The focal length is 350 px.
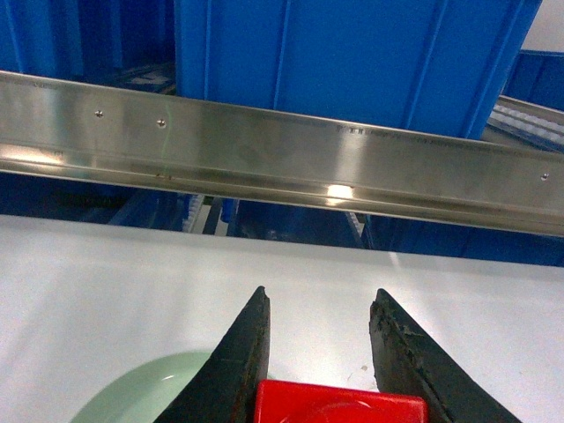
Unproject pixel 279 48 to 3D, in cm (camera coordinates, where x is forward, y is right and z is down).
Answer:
(31.2, -0.8, -15.1)

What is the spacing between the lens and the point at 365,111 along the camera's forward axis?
1.134 feet

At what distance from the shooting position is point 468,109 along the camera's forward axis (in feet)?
1.175

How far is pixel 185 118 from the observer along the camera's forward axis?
0.330m

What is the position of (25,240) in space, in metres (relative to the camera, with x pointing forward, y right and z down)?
(0.401, -0.302, 0.025)

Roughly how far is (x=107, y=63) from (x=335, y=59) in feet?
0.796

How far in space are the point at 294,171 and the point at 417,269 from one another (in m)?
0.229

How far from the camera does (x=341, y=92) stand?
335 millimetres

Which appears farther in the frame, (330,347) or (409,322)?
(330,347)

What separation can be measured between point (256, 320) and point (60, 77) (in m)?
0.346

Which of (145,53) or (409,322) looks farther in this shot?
(145,53)

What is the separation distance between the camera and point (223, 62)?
1.033 feet

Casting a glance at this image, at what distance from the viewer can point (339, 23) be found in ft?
1.003

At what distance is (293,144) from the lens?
34.9 cm

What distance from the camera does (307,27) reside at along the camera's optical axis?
30.6cm

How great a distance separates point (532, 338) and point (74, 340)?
48.4cm

